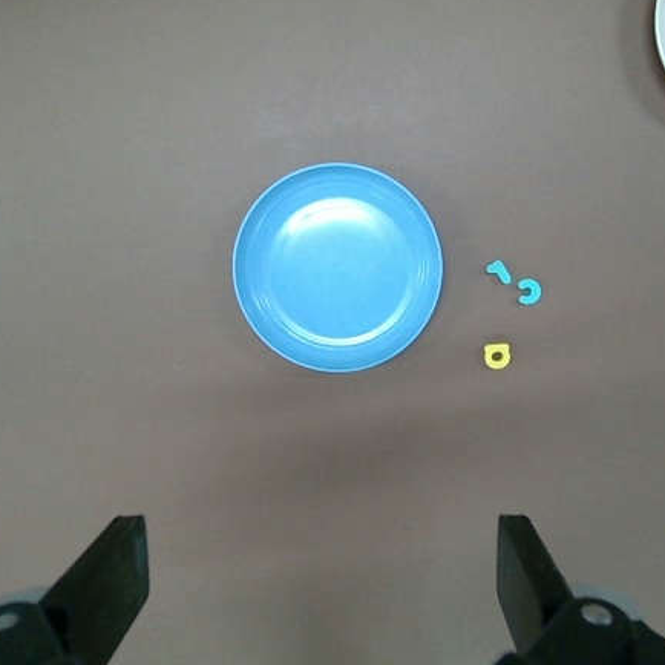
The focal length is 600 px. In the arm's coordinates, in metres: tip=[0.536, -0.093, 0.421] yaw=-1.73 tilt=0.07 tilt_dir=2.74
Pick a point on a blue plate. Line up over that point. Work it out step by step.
Blue plate: pixel (337, 255)
Where the gripper would land: (358, 300)
Gap right in the picture ~ -0.019 m
Gap up in the picture ~ 0.045 m
Picture right, in the arm's axes = (cos(yaw), sin(yaw)) = (cos(-1.73), sin(-1.73)) = (-0.159, -0.987)
Picture up, in the arm's axes = (-sin(yaw), cos(yaw)) = (0.987, -0.159)
Move = gap right * picture right + gap up * picture up = -0.019 * (-0.159, -0.987) + 0.045 * (0.987, -0.159) = (0.047, 0.012) m
New position = tip + move = (0.536, -0.093) + (0.047, 0.012) = (0.583, -0.081) m
Distance to move = sqrt(0.047**2 + 0.012**2) = 0.049 m
Lined up already (within 0.02 m)? 0.049 >= 0.02, so no
